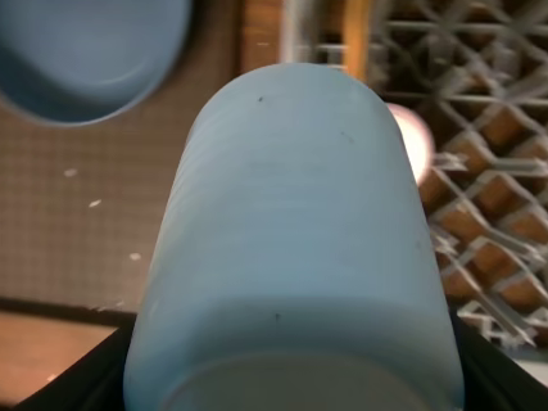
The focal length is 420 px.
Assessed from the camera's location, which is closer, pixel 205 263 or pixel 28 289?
pixel 205 263

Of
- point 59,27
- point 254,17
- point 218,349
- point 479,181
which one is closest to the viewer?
point 218,349

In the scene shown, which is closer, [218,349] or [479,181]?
[218,349]

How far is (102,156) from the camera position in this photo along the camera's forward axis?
0.390m

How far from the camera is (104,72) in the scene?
380 mm

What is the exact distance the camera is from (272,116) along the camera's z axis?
0.306 feet

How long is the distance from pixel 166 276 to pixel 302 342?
0.028 meters

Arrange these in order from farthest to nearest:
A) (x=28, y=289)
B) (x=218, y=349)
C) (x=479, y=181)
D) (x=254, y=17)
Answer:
(x=28, y=289), (x=254, y=17), (x=479, y=181), (x=218, y=349)

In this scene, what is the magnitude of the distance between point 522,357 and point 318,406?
0.333 meters

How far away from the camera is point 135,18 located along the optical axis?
0.372 m

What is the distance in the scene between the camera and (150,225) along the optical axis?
0.389 meters

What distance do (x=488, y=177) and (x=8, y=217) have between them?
17.43 inches

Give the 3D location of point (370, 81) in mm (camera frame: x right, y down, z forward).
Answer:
(78, -100, 331)

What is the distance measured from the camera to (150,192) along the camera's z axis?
38.5cm

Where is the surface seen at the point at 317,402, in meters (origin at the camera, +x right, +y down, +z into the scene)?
(0.007, 0.031, 0.066)

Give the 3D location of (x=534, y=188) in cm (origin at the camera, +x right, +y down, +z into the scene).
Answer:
(20.4, -1.4, 31.9)

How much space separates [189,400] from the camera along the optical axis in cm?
6.6

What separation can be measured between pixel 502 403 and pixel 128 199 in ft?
1.217

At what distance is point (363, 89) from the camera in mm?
108

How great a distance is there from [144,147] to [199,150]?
305mm

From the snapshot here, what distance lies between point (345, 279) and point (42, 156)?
41.2 centimetres

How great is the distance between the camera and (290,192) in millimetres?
76

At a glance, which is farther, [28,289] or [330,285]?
[28,289]
